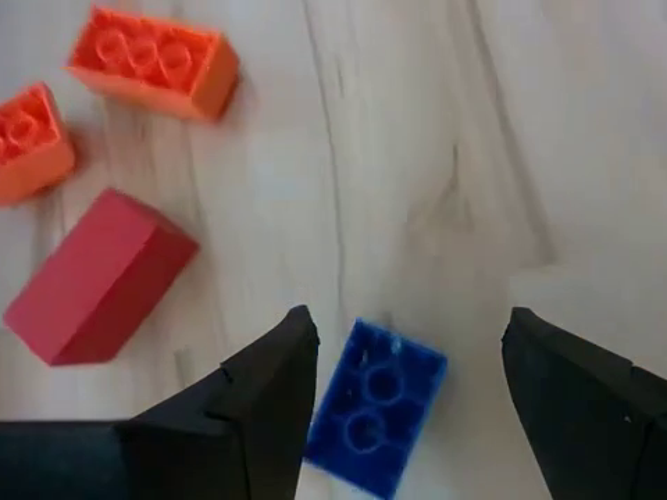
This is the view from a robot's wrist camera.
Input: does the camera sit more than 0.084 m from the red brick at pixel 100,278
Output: yes
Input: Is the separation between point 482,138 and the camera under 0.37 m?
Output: yes
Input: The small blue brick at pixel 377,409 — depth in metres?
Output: 0.141
